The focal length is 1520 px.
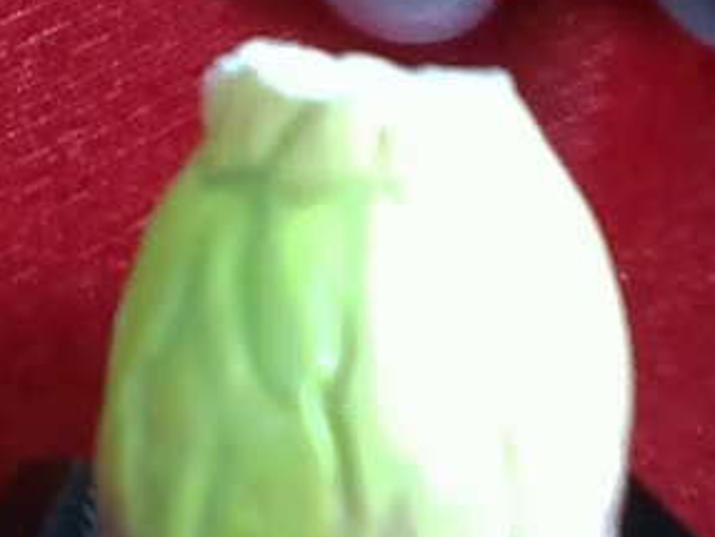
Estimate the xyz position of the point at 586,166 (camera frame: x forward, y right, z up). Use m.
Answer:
(0.160, 0.024, 0.011)

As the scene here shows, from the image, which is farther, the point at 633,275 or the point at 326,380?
the point at 633,275

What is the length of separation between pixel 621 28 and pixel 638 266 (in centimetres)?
2.5

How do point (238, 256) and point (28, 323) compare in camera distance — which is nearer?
point (238, 256)

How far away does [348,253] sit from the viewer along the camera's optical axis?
0.080 metres

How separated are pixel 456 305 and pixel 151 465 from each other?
0.018m

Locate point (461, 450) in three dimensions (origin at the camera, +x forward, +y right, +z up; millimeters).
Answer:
(78, 5, -9)

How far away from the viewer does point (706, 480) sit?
0.171 meters

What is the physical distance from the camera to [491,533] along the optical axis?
0.079 meters

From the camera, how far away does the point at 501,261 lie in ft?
0.271

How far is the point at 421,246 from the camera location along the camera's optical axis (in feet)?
0.266

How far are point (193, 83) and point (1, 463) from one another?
0.137 feet

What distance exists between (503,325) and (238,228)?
1.5 centimetres

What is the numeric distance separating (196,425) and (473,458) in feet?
0.048

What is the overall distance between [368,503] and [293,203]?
16mm

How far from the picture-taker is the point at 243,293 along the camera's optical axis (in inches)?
3.18

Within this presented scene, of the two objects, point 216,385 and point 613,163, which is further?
point 613,163

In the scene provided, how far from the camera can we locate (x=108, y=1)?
14.4 cm

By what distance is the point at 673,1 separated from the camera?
0.131 m

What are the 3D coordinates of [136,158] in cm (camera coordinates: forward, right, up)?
(14.7, -2.2, 1.1)

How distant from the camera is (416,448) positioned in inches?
3.06
